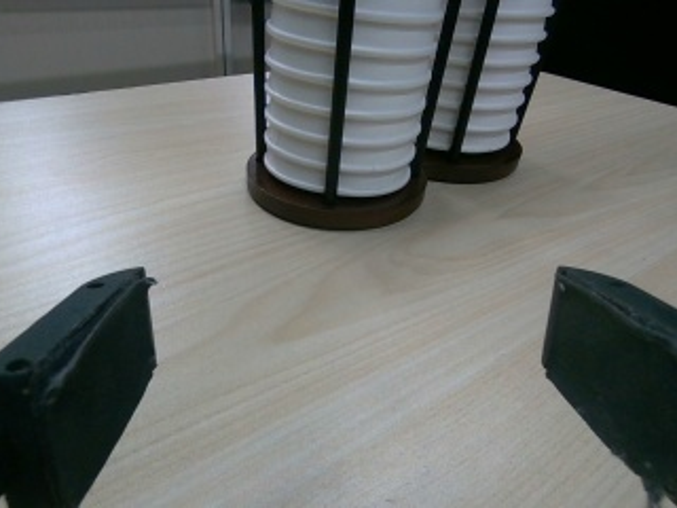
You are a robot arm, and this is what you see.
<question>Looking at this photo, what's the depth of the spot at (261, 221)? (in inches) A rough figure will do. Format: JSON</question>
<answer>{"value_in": 9}</answer>
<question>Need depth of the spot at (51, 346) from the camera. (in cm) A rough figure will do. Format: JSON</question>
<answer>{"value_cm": 6}</answer>
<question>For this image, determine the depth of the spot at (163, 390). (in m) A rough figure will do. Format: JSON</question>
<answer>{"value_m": 0.14}</answer>
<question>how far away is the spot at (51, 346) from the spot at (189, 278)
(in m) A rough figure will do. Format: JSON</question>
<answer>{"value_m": 0.13}</answer>
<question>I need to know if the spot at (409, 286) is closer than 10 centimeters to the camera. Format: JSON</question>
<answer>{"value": false}</answer>
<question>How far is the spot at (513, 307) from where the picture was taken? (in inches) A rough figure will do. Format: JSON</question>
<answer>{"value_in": 8}</answer>
